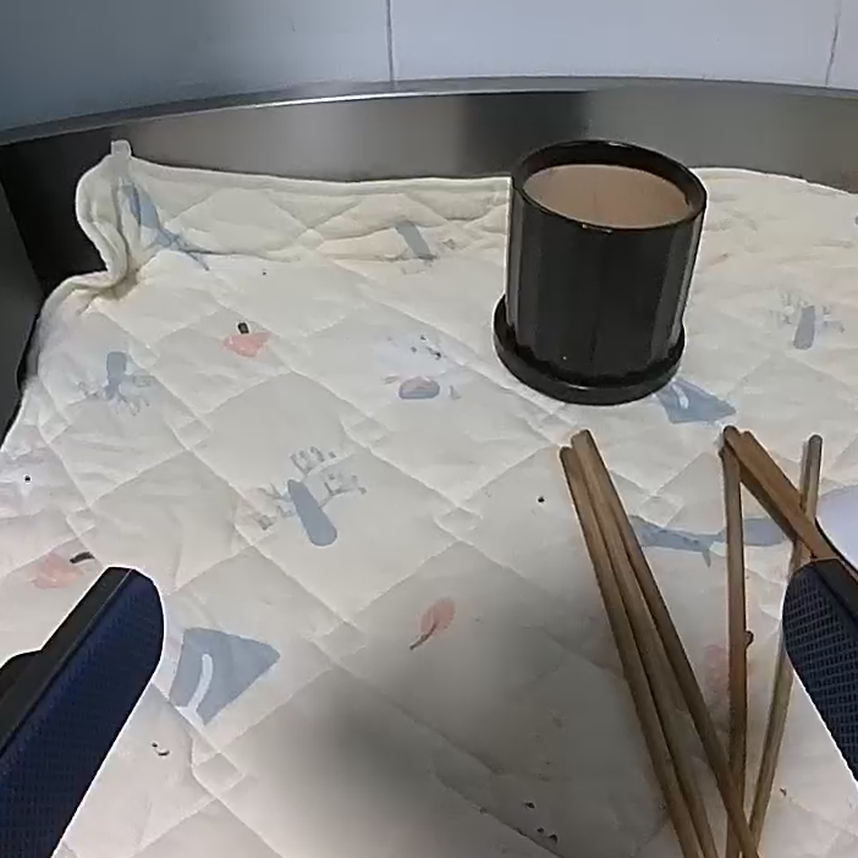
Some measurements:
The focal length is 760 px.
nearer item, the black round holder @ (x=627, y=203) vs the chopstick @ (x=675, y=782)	chopstick
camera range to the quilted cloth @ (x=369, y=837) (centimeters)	23.4
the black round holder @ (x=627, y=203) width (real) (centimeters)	9.4
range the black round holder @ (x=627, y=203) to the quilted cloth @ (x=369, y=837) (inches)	13.4
